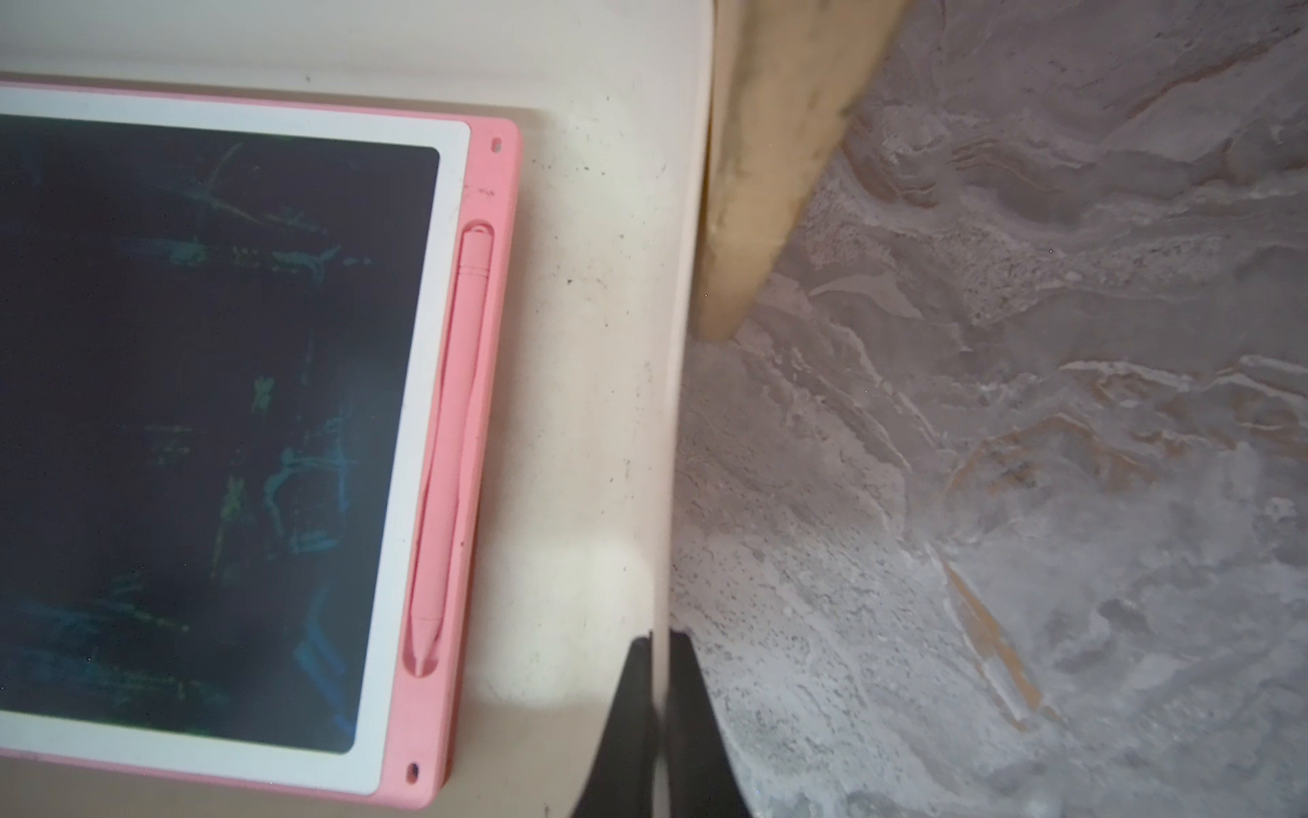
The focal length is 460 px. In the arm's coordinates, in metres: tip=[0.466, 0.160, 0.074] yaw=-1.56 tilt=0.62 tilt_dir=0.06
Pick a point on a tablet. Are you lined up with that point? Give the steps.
Tablet: at (238, 245)
Where the gripper would land, going straight down: (662, 595)
Error right in the image: about -0.123 m
Error up in the image: about 0.096 m
Image right, in the arm's axes = (cos(yaw), sin(yaw)) = (cos(-1.56), sin(-1.56)) = (0.011, -1.000)
Image up, in the arm's axes = (-sin(yaw), cos(yaw)) = (1.000, 0.011)
Move = error right * image right + error up * image up = -0.123 * (0.011, -1.000) + 0.096 * (1.000, 0.011) = (0.095, 0.124) m
Target = tip + move = (0.466, 0.160) + (0.095, 0.124) = (0.561, 0.284) m
Length of the move = sqrt(0.095^2 + 0.124^2) = 0.156 m
Lined up (within 0.02 m)? 0.156 >= 0.02, so no
